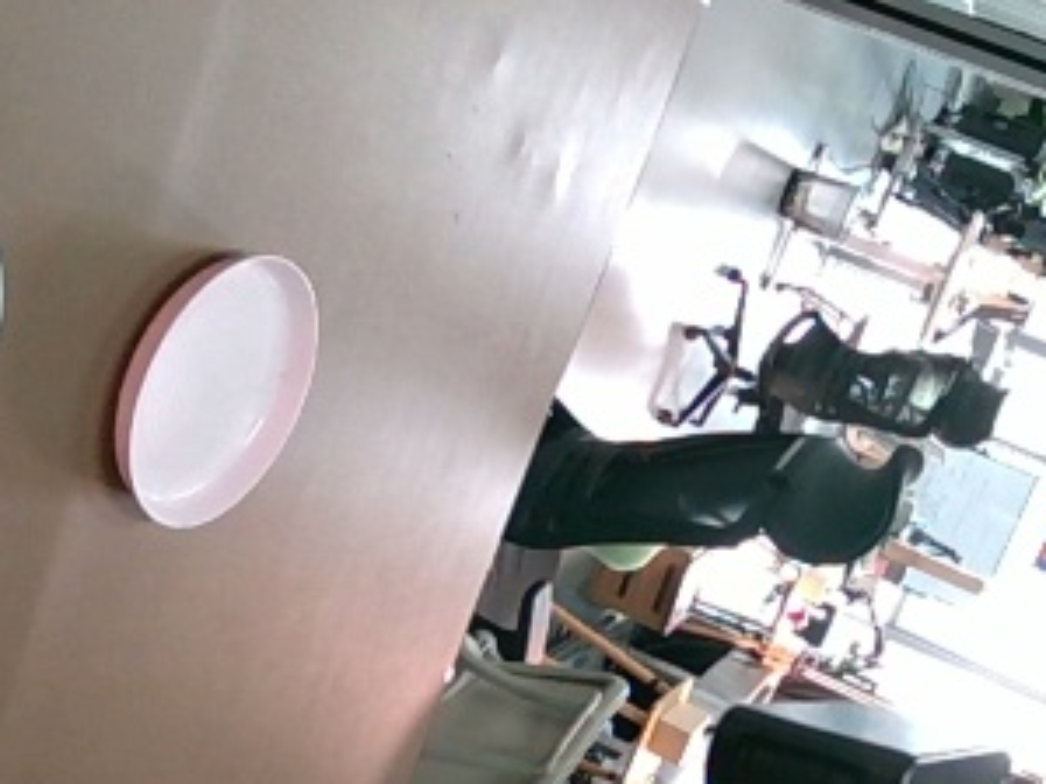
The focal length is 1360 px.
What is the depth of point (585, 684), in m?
2.280
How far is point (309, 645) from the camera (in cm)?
121.0
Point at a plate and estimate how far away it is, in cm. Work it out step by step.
Location: (229, 348)
Edges: (150, 516), (278, 260)
Size in pixels = √((278 − 150)² + (516 − 260)²) = 286 px
True size ≈ 18.7 cm
Distance from the camera = focal length × true size ÷ size in pixels = 1360 × 18.7 ÷ 286 = 88.9 cm
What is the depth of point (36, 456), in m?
0.756
